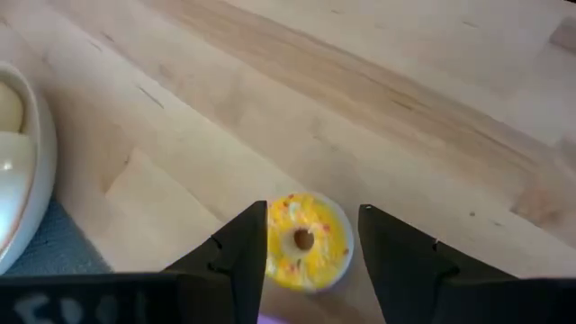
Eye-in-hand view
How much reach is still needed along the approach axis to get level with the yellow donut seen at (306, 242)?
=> 0.034 meters
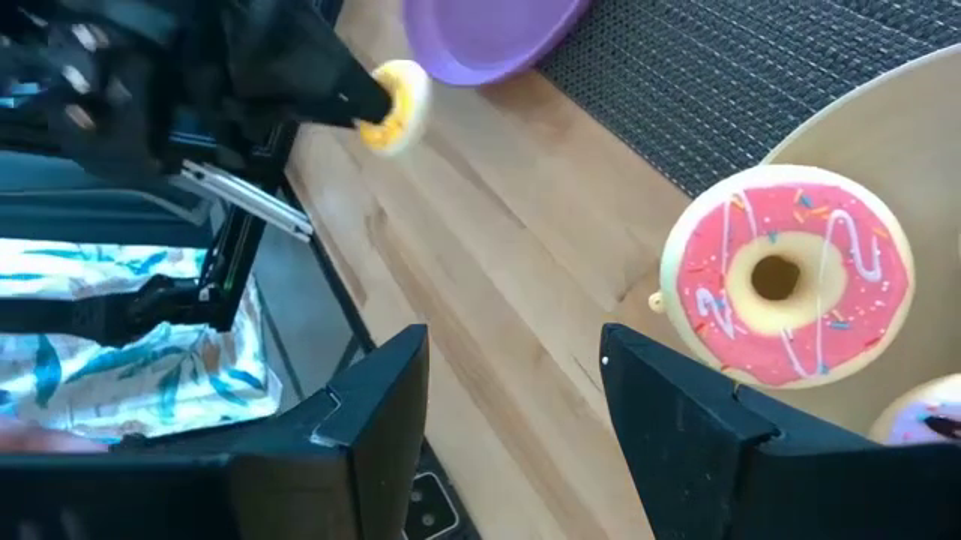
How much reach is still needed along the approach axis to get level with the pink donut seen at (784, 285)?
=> 0.069 meters
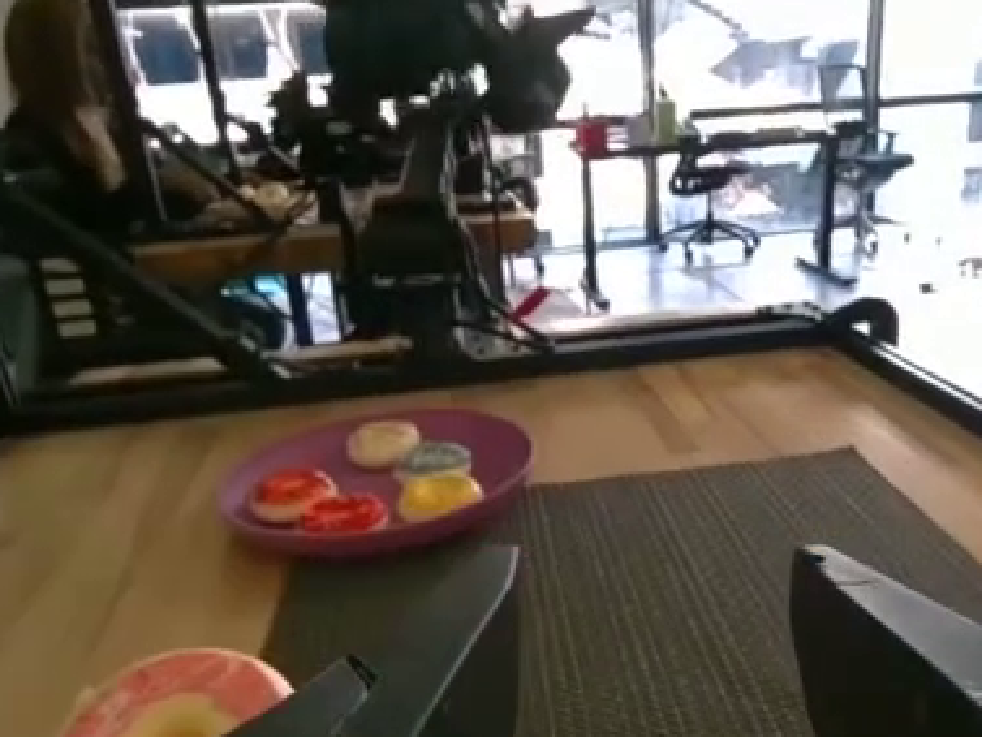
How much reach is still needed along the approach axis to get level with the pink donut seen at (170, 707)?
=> 0.142 meters
